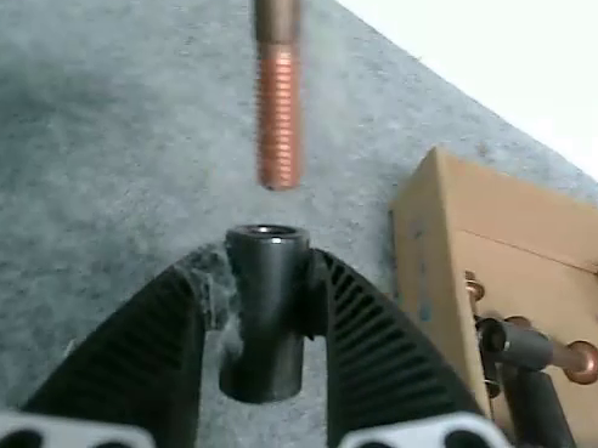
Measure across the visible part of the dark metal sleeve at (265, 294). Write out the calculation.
True size ≈ 3.7 cm
Endpoints: (261, 401), (269, 224)
Size in pixels = √((269 − 261)² + (401 − 224)²) = 177 px
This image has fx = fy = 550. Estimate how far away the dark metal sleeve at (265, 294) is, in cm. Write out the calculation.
Depth = focal length × true size / size in pixels = 550 × 3.7 / 177 = 11.5 cm
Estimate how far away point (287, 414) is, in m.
0.213
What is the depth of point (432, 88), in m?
0.462
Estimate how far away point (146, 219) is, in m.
0.254
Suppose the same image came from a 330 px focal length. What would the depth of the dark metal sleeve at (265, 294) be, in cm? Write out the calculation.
Depth = focal length × true size / size in pixels = 330 × 3.7 / 177 = 6.9 cm
